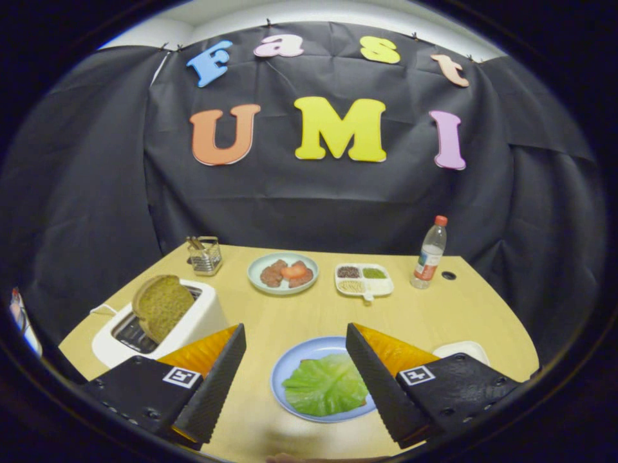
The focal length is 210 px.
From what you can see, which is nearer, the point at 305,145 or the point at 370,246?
the point at 305,145

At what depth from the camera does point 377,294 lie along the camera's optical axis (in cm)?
48.9

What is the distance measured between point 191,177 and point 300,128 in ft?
1.72

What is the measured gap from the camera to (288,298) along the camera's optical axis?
0.49m

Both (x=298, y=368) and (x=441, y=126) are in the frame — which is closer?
(x=298, y=368)

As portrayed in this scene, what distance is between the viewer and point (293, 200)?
81.1cm

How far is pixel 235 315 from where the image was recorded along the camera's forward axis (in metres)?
0.41

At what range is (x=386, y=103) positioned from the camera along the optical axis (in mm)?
643

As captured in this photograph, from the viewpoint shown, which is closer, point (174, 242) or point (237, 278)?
point (237, 278)

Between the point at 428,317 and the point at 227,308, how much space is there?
0.48 meters

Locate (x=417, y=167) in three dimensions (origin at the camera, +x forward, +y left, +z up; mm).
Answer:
(719, -440, 299)

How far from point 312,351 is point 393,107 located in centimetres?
95.8

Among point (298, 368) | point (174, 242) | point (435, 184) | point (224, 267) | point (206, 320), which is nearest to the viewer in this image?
point (206, 320)

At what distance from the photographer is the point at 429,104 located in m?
0.61

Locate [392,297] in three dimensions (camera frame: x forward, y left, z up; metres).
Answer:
(0.489, -0.221, -0.197)

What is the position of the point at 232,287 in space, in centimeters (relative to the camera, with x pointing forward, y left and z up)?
(51.8, 20.9, -17.3)

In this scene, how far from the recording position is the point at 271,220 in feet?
2.76

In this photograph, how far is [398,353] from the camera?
88mm

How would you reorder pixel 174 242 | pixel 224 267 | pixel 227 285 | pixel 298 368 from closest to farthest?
pixel 298 368 → pixel 227 285 → pixel 224 267 → pixel 174 242

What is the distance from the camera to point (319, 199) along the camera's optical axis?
2.632 feet

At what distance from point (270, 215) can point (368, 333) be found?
758 mm

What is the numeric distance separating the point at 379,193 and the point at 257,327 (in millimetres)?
683

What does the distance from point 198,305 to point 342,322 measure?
308 mm
